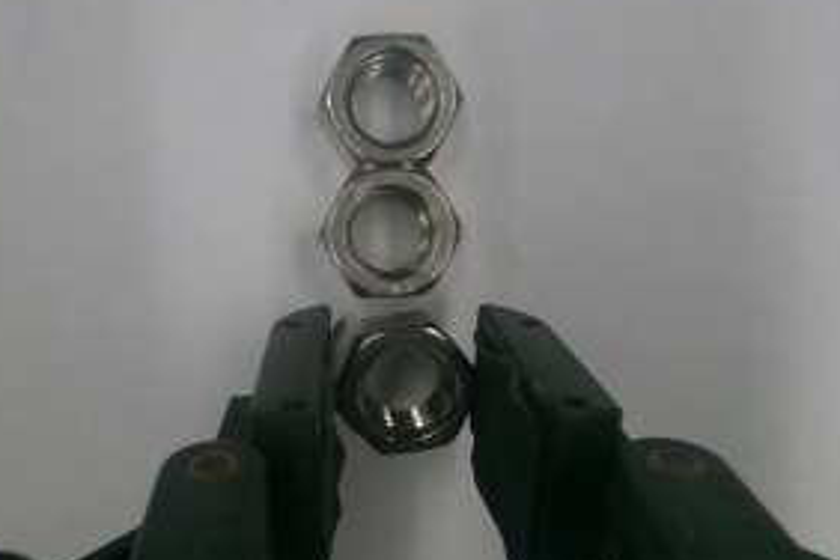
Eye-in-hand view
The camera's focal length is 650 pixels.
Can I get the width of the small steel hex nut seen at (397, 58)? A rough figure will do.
22 millimeters

